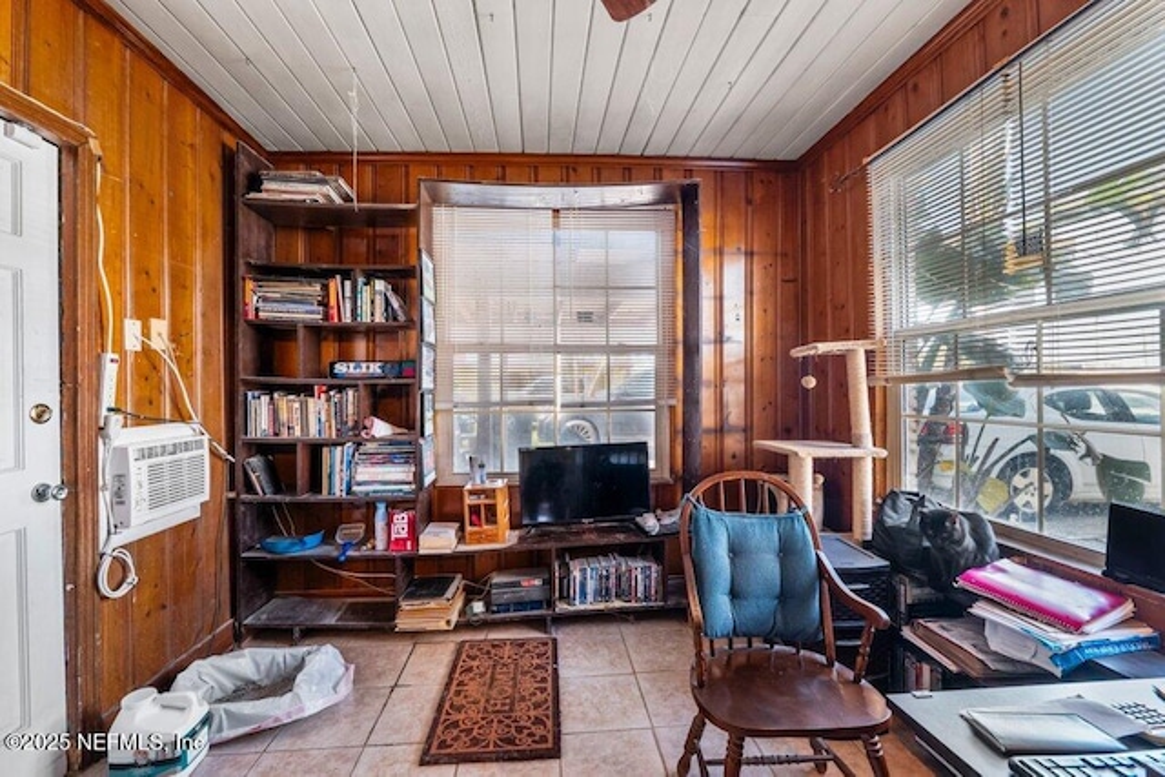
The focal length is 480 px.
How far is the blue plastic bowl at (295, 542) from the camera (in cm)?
251.2
